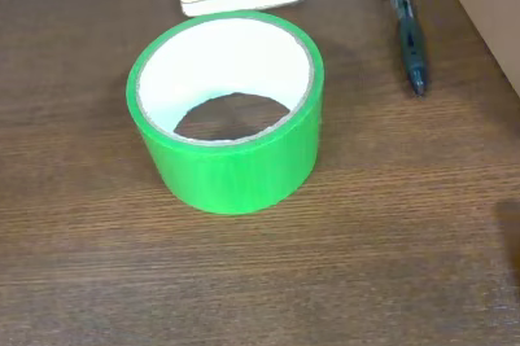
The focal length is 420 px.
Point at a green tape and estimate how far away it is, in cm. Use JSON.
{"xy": [230, 53], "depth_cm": 22.3}
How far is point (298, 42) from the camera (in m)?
0.192
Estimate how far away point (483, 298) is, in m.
0.179
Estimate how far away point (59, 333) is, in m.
0.194
